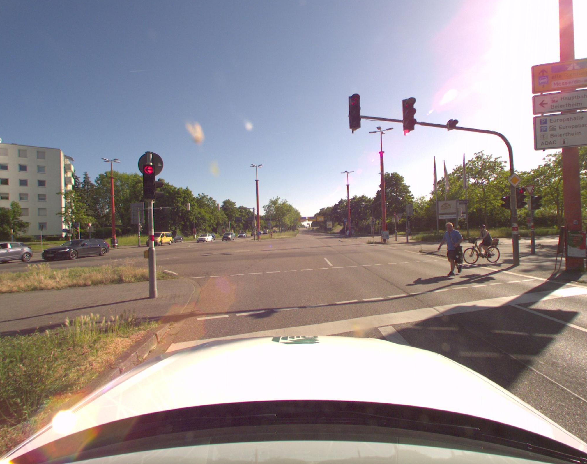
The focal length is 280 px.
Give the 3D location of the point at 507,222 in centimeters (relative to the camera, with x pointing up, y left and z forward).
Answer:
(231, -5404, 7169)

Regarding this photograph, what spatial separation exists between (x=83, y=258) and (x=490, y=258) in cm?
2609

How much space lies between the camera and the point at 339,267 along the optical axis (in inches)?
453

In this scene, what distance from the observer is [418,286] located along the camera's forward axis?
766 centimetres

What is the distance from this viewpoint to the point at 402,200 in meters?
62.3

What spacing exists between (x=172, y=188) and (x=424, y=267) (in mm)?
64498

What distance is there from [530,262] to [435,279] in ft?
20.8

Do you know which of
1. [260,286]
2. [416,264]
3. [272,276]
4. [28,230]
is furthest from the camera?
[28,230]

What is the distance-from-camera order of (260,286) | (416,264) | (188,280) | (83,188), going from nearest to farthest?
(260,286) < (188,280) < (416,264) < (83,188)

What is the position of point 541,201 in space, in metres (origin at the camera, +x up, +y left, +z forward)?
(1.57, -13.15, 15.07)

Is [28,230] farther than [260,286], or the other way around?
[28,230]

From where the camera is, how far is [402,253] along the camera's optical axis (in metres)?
17.1

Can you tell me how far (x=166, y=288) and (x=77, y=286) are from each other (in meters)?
3.24

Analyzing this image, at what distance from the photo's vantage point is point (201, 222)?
250 ft

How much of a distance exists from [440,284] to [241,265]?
8050 mm

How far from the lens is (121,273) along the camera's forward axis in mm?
9730

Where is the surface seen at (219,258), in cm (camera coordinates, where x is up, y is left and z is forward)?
(-152, 422, 1615)

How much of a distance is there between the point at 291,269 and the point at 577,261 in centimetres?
1204

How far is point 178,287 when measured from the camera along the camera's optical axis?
8.17 m

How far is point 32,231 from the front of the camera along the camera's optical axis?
178 feet

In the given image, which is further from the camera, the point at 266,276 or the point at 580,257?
the point at 580,257

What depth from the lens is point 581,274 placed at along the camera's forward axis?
877 centimetres

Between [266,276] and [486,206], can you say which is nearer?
[266,276]
